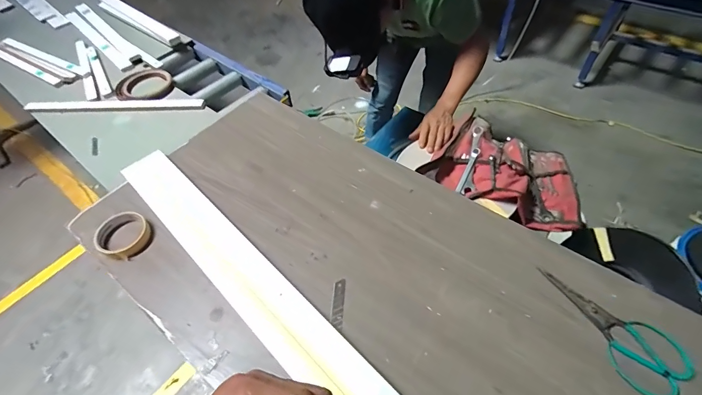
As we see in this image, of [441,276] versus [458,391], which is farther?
[441,276]

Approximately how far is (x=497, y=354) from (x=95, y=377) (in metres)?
1.532

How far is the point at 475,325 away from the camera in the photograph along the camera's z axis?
53.9 centimetres

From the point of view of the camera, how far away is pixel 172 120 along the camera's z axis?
1.373 meters

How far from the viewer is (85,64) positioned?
1.549 m

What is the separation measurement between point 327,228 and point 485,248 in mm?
270

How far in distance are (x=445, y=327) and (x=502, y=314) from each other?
0.088 metres

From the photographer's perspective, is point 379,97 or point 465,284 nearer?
point 465,284

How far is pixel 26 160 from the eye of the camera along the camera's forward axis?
2.183 meters

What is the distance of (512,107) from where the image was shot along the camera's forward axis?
87.16 inches

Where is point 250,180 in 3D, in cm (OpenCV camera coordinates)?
(-20.0, -3.5, 74.3)

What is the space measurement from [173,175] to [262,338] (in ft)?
1.503

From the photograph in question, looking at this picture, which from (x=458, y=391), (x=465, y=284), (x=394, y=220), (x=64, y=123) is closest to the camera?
(x=458, y=391)

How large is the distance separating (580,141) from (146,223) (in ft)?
6.747

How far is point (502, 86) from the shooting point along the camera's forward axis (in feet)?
7.863

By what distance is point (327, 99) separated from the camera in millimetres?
2413

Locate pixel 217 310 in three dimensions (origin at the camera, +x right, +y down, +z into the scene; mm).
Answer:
(-208, 176, 583)

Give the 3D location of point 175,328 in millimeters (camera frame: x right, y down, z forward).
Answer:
(-276, 207, 589)

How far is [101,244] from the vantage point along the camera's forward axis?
65.9 centimetres

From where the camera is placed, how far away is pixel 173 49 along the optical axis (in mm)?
1644

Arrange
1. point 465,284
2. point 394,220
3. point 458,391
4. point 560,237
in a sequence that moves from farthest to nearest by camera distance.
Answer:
point 560,237 > point 394,220 > point 465,284 > point 458,391

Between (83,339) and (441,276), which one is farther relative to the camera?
(83,339)

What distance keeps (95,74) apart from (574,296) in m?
1.788
